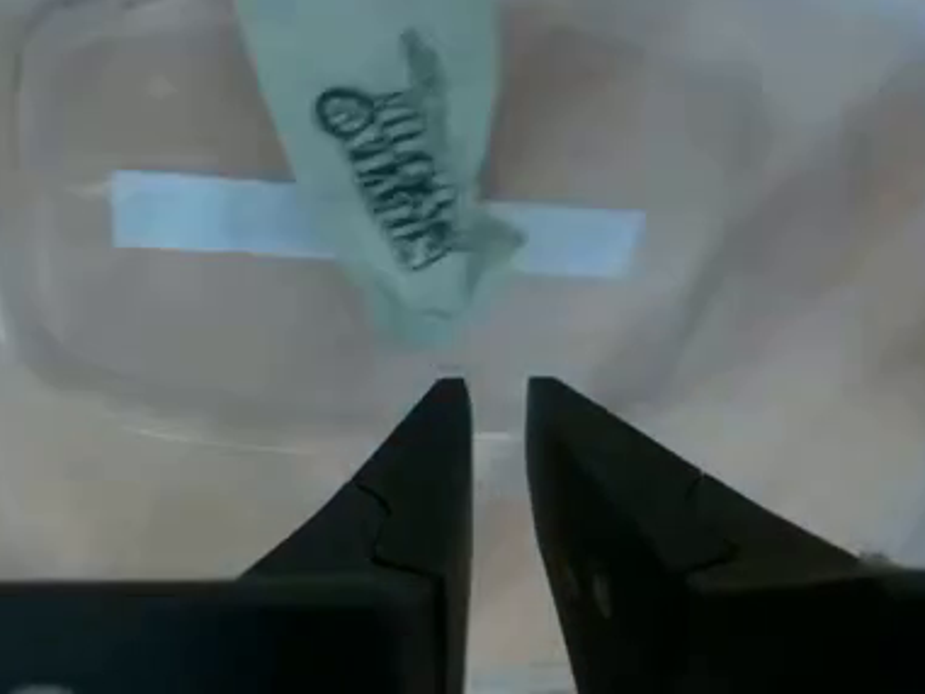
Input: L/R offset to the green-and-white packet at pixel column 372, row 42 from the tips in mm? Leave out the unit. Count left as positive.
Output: 16
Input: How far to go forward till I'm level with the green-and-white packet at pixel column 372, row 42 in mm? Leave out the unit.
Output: 6
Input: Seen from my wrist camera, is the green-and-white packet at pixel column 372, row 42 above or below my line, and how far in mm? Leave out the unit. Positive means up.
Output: 48
